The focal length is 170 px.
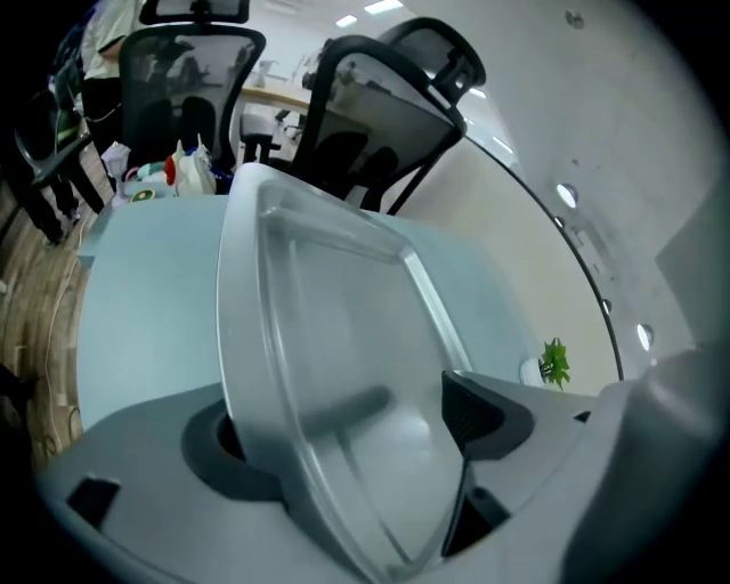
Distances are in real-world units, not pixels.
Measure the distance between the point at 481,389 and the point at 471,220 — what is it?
25.82 inches

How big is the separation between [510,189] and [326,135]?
590 mm

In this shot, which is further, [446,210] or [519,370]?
[446,210]

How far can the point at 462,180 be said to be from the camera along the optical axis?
0.543 meters

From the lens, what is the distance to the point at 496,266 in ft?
1.610

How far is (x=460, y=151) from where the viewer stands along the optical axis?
513 millimetres

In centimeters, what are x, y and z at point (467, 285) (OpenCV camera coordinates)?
(17.4, -0.9, 27.6)

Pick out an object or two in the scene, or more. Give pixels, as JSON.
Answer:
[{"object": "silver rectangular metal baking tray", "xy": [332, 309]}]

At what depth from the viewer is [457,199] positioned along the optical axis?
0.575 meters

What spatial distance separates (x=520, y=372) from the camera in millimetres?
238

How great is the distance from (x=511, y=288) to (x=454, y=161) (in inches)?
20.69

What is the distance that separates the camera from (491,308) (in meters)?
0.288

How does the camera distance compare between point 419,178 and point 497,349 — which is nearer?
point 497,349

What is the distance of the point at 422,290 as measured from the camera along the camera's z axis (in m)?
0.201

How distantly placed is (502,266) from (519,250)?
0.255 ft

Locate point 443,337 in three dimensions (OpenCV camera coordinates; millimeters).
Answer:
(84, 51, 178)

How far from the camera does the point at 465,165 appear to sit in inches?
20.27

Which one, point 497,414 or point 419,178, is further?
point 419,178
